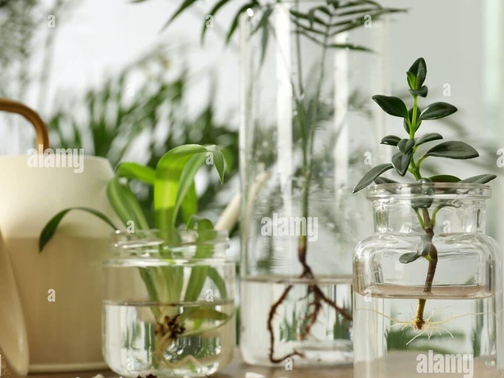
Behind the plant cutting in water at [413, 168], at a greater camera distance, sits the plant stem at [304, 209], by 13.5 centimeters.
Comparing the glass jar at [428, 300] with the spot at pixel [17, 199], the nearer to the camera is the glass jar at [428, 300].
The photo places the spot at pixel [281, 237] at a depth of 60.1 centimeters.
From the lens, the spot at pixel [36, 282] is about 57.7 centimeters away.
